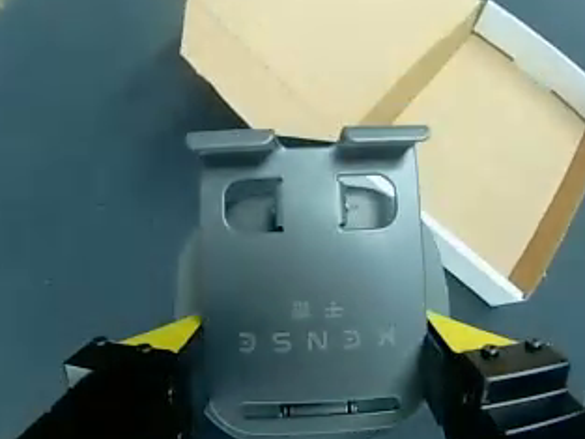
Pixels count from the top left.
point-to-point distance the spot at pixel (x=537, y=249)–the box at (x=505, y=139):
94 mm.
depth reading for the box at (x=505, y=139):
274 mm.
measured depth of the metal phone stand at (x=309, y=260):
104 mm.
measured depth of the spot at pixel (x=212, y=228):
106 mm.
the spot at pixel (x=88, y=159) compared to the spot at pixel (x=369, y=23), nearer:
The spot at pixel (x=369, y=23).
